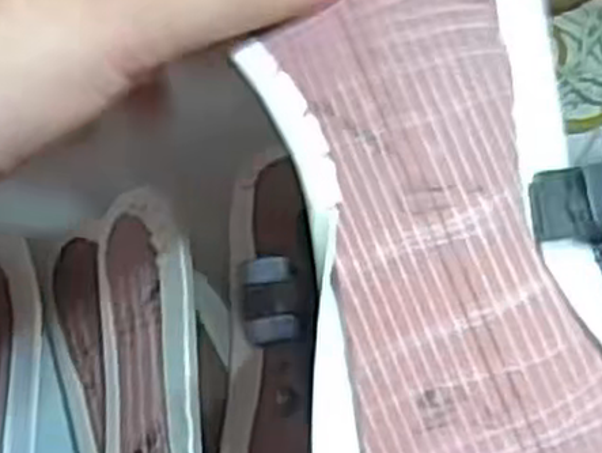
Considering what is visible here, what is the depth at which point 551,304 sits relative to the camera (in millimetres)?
198

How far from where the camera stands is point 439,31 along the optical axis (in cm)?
21.0

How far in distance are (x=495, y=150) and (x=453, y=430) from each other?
5.7cm

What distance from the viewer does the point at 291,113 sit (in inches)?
8.27

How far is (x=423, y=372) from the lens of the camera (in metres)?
0.197

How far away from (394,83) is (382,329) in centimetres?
5.1

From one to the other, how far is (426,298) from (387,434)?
0.091 feet

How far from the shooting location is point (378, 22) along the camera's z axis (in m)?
0.211

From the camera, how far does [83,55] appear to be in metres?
0.180

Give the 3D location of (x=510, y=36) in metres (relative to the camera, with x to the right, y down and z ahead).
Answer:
(0.043, -0.039, 0.210)

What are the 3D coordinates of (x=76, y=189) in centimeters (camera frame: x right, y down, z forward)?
(-8.6, -1.4, 38.9)

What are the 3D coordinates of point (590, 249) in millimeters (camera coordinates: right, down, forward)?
(57, 5, 200)

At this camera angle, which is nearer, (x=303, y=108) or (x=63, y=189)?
(x=303, y=108)

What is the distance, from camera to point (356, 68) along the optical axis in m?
0.210

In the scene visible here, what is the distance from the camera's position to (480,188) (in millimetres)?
204

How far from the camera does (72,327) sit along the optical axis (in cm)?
38.6

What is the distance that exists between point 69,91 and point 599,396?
0.114 m

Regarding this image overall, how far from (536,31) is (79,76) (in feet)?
0.309
